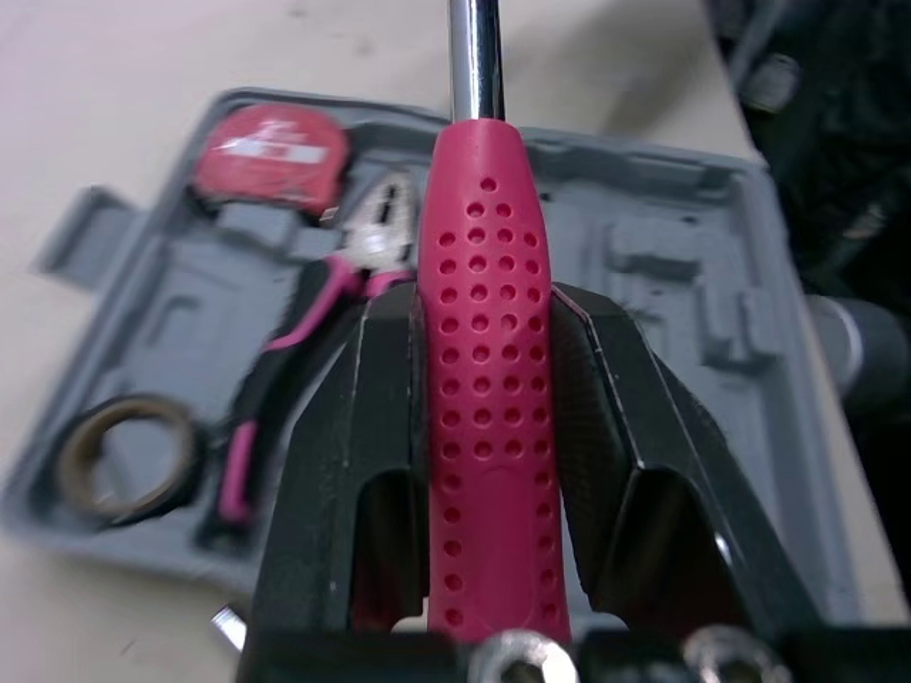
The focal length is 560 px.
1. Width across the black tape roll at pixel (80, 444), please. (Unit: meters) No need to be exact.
Around 0.04 meters
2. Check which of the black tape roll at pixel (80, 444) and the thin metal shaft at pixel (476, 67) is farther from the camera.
The black tape roll
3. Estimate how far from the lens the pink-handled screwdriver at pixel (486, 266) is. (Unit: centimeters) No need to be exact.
Around 9 centimeters
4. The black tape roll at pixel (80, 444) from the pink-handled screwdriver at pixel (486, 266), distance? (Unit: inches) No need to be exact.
Around 6 inches
